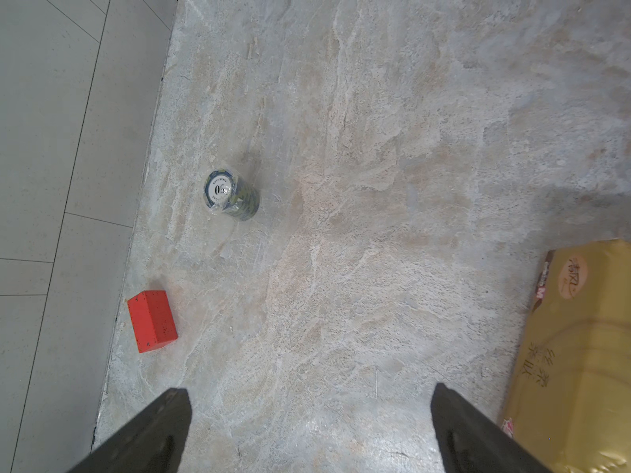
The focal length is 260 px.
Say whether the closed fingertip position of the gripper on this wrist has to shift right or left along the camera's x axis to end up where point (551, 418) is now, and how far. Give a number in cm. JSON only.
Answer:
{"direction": "right", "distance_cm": 13.7}

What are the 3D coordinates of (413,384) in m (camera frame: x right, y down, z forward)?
(0.082, 0.117, 0.220)

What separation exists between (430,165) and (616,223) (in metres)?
0.14

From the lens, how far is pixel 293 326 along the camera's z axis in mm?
258

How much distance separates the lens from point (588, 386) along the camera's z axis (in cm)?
13.7

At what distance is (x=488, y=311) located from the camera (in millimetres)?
212

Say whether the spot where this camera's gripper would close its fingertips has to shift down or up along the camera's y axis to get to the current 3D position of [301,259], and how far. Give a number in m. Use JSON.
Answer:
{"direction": "up", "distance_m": 0.032}

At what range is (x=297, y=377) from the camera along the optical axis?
25.0 centimetres

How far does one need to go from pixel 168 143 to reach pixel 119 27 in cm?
15.2

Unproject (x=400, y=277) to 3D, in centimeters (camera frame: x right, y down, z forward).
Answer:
(7.6, 3.5, 23.6)

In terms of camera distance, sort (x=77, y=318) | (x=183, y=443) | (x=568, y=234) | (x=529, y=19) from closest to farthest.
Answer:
(x=183, y=443), (x=568, y=234), (x=529, y=19), (x=77, y=318)

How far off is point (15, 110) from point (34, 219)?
4.21 inches

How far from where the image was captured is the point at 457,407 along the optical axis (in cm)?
7.7

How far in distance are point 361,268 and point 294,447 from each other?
0.17 metres

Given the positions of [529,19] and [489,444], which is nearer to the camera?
[489,444]

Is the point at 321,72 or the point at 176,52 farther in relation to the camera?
the point at 176,52

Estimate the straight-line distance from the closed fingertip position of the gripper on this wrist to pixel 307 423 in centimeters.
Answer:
18.4

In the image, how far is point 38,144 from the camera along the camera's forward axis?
0.29 meters

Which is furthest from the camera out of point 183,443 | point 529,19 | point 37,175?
point 37,175

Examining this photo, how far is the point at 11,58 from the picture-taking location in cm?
27.0

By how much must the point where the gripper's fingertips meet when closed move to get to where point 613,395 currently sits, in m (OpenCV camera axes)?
(0.150, 0.020, 0.038)

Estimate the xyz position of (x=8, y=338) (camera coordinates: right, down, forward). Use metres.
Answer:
(-0.336, 0.104, 0.279)

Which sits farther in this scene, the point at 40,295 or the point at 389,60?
the point at 40,295

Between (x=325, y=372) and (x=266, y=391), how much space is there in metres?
0.07

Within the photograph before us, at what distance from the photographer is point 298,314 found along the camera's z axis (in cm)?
25.9

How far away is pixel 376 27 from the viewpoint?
0.907 ft

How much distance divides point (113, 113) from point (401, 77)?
357mm
